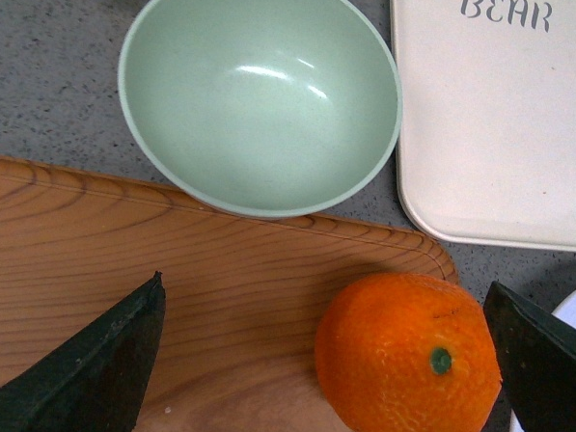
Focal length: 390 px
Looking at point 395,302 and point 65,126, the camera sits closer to point 395,302.
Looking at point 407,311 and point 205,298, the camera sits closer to point 407,311.
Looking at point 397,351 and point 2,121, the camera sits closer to point 397,351.
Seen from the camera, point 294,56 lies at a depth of 23 centimetres.
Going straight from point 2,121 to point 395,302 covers 22 centimetres.
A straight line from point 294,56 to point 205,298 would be 15 centimetres long.
